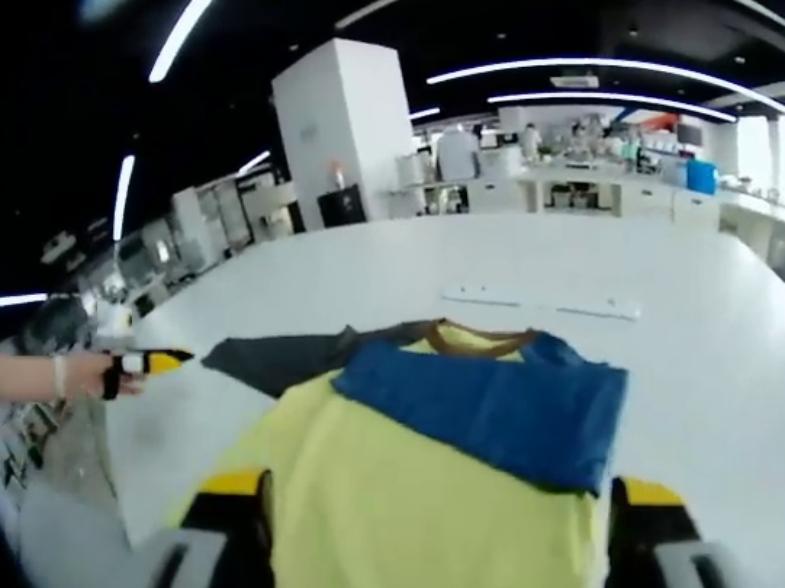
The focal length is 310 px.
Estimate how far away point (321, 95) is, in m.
2.12
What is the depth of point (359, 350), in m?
0.39
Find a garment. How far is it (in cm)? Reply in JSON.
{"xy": [411, 552], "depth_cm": 16.2}
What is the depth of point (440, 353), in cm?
35.4
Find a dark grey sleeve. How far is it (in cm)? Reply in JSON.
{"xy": [272, 363], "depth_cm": 41.0}
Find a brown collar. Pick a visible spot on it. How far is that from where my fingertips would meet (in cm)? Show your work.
Where the fingertips would meet: pixel (462, 458), depth ≈ 12.8 cm
Brown collar: pixel (514, 341), depth ≈ 34.8 cm
Ahead = object depth - fingertip depth = 34.8 - 12.8 = 22.0 cm
Right of the fingertips ≈ 7.9 cm
Down from the fingertips ≈ -4.6 cm
Distance = √(ahead² + right² + down²) = √(22.0² + 7.9² + (-4.6)²) = 23.8 cm
